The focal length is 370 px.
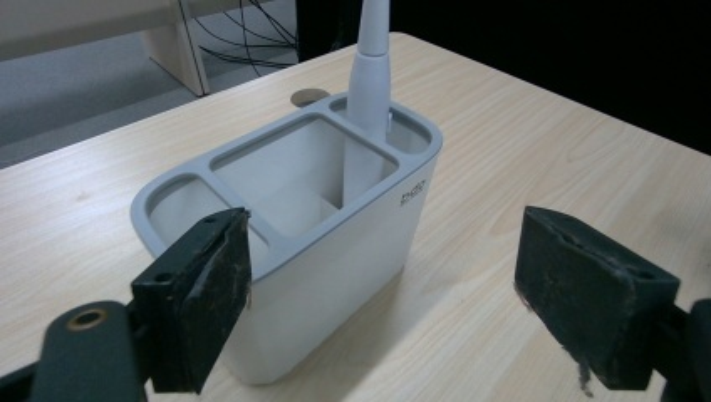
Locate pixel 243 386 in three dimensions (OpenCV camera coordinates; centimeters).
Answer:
(-6.3, 10.5, 20.5)

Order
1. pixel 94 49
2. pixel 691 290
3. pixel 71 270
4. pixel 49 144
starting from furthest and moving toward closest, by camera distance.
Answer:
pixel 94 49
pixel 49 144
pixel 691 290
pixel 71 270

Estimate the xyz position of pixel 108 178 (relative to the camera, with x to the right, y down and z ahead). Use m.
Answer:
(-0.215, -0.020, 0.314)

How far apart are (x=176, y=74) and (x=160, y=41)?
14.6 centimetres

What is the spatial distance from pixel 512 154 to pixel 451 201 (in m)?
0.107

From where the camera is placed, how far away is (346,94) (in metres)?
0.220

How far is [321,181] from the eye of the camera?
24.6 cm

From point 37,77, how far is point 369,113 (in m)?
2.031

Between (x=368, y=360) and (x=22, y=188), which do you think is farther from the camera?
(x=22, y=188)

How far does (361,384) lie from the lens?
0.210m

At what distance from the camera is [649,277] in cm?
6.3

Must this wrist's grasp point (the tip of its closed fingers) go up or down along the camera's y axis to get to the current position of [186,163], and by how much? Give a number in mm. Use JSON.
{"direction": "up", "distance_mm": 25}

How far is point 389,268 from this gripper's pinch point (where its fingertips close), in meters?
0.131

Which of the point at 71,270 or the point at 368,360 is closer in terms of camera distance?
the point at 368,360

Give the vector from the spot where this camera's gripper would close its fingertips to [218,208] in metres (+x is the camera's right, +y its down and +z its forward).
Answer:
(-0.074, -0.004, 0.059)

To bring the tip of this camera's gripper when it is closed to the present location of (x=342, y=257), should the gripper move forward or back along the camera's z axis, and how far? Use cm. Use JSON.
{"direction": "forward", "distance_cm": 5.8}

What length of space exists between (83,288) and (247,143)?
16.3 cm

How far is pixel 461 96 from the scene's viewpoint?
455mm

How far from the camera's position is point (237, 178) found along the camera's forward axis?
189mm

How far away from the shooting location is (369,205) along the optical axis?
158mm

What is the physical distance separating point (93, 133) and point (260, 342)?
1534mm

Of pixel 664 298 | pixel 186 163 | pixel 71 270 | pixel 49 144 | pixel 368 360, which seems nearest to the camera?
pixel 664 298

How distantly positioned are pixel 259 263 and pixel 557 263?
9.6 cm

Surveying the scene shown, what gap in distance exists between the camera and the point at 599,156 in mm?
383

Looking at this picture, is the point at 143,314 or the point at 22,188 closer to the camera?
the point at 143,314

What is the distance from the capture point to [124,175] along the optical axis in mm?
318

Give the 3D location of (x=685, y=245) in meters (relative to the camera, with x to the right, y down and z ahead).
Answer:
(0.277, 0.037, 0.304)
